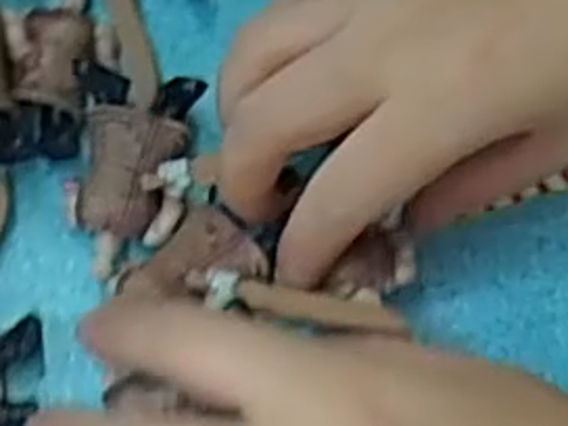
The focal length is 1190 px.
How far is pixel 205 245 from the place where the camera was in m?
0.324

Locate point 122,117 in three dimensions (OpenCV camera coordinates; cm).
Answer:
(-4.6, -2.7, 33.5)

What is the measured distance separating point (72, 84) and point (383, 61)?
10.2 centimetres

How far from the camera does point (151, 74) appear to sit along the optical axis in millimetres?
354

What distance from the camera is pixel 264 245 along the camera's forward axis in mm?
328

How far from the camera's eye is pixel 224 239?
32.6cm

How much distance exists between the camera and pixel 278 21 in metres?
0.301

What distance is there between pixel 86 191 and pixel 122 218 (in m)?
0.014

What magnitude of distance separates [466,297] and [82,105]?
0.122 m

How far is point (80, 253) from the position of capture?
0.344 m

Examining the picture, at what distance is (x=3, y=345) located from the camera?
1.055ft

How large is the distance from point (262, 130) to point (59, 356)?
9.2cm

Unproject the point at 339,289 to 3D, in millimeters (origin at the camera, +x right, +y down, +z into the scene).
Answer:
(15, 20, 321)

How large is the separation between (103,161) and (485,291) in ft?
0.372

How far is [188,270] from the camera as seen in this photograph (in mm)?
319

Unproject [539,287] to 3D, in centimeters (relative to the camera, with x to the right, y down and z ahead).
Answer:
(7.2, 2.1, 34.1)

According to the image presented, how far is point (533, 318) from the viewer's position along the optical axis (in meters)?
0.337
